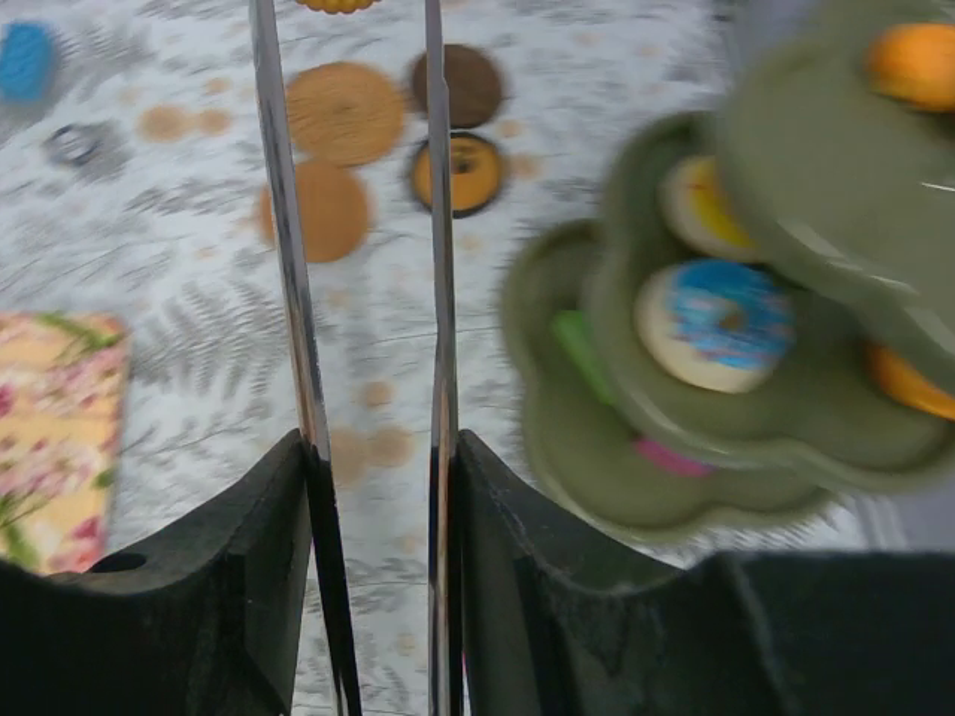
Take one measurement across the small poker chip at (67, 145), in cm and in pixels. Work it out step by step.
Actual size ≈ 4.2 cm
Edges: (45, 145), (97, 145)
Size in pixels = 97 − 45 = 52 px
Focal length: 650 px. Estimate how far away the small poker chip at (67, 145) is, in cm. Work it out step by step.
Distance = focal length × actual size ÷ size in pixels = 650 × 4.2 ÷ 52 = 52.5 cm
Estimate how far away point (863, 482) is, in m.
0.317
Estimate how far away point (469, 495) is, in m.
0.113
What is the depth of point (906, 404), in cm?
33.5
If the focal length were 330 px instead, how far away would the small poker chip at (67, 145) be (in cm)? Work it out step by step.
Distance = focal length × actual size ÷ size in pixels = 330 × 4.2 ÷ 52 = 26.7 cm
